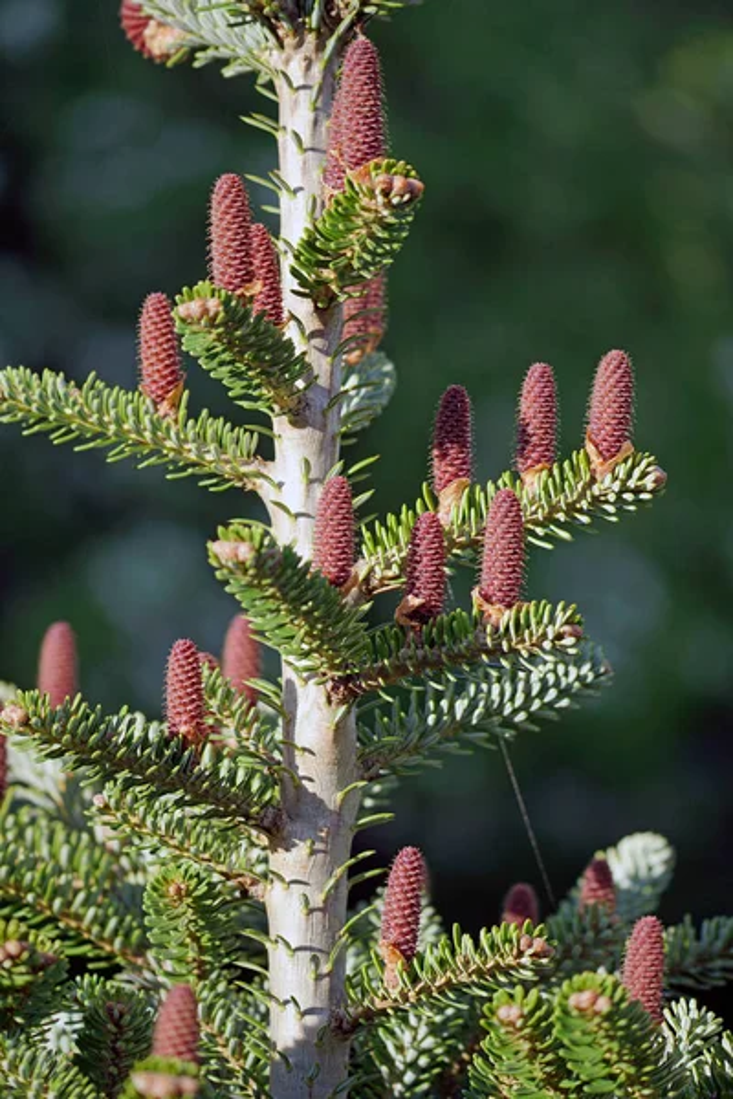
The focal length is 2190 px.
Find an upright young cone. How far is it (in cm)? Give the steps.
Position in the image: (356, 114)
Edge pixels: (341, 189), (367, 39)
Apparent size = sqrt((367 - 341)^2 + (189 - 39)^2) = 152 px
Real size: about 4.6 cm
Depth = focal length * real size / apparent size = 2190 * 4.6 / 152 = 66.3 cm
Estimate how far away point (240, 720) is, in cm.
74.9
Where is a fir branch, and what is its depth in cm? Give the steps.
Position in the image: (537, 502)
Edge pixels: (358, 565), (658, 473)
Apparent size = sqrt((658 - 358)^2 + (565 - 473)^2) = 314 px
Real size: about 10.2 cm
Depth = focal length * real size / apparent size = 2190 * 10.2 / 314 = 71.1 cm
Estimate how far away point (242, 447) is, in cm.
72.4
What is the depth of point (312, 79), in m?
0.734
